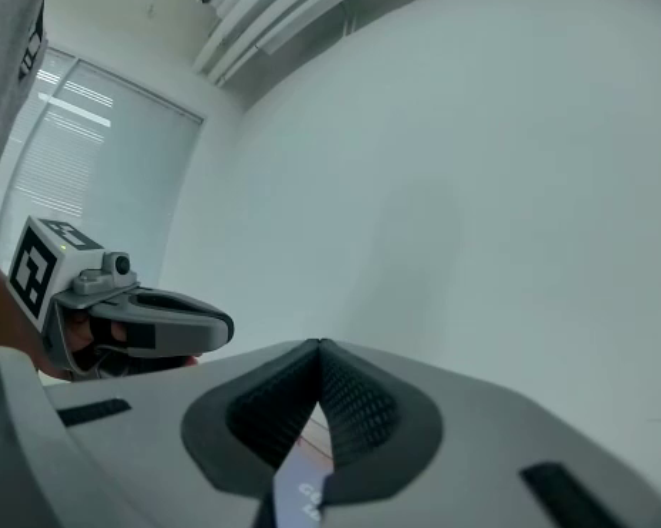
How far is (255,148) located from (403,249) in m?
0.990

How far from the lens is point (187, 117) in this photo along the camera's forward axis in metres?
1.067

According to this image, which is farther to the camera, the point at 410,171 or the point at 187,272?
the point at 187,272

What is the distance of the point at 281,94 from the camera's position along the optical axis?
99.0 centimetres

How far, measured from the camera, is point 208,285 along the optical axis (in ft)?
3.447

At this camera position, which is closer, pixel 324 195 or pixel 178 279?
pixel 324 195

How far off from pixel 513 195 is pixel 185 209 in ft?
5.056

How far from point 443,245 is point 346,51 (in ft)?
3.227

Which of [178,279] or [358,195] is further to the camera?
[178,279]

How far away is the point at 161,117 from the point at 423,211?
160.9 centimetres

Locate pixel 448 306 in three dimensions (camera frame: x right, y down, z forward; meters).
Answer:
(0.243, 0.092, 0.419)

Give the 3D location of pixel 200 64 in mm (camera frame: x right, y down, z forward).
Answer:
(-872, -1322, 923)

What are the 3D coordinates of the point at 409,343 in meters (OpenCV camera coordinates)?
(0.175, 0.179, 0.459)

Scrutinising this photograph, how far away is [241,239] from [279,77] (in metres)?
1.112

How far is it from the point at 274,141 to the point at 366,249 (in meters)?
0.758

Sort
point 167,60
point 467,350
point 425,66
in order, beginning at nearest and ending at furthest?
1. point 467,350
2. point 425,66
3. point 167,60

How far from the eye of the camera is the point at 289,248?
2.382ft

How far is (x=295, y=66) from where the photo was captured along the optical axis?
3.155ft

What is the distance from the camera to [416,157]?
48.9 centimetres

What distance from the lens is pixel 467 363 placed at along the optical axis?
0.379 m

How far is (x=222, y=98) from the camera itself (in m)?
1.183

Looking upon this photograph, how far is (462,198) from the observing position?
0.417 m

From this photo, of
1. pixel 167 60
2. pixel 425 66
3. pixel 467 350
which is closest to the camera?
pixel 467 350
